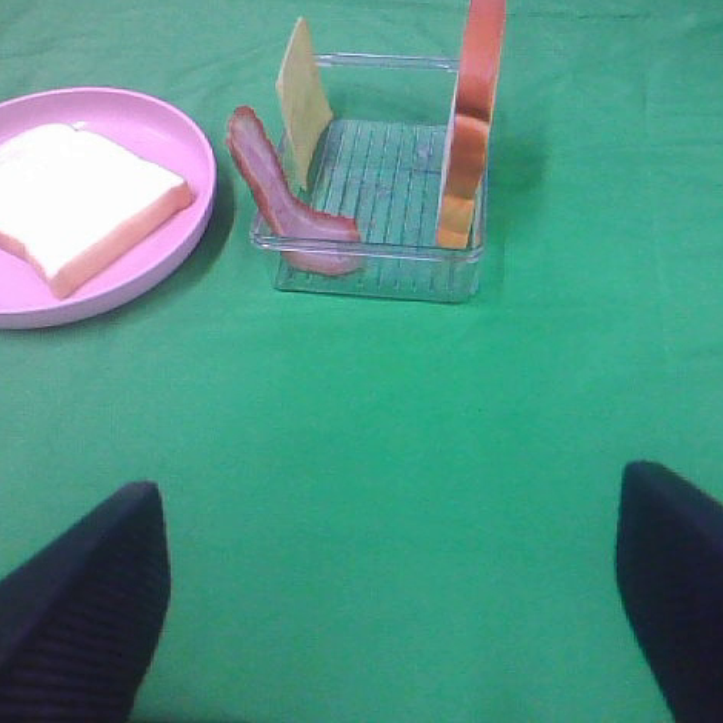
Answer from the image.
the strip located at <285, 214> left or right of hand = left
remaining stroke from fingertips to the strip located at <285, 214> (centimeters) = 34.6
